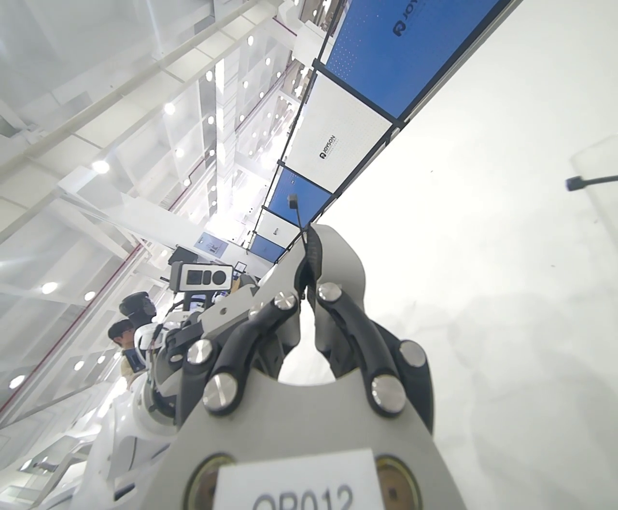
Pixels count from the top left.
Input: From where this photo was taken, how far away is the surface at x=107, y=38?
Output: Somewhere near 4.708m.
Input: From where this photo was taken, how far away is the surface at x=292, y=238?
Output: Somewhere near 4.774m.
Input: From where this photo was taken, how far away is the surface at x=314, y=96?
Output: Somewhere near 2.321m.
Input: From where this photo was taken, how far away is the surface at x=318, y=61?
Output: Somewhere near 2.064m.
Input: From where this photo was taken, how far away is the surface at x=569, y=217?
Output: Somewhere near 0.124m.
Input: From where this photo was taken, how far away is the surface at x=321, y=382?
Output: Somewhere near 0.276m.
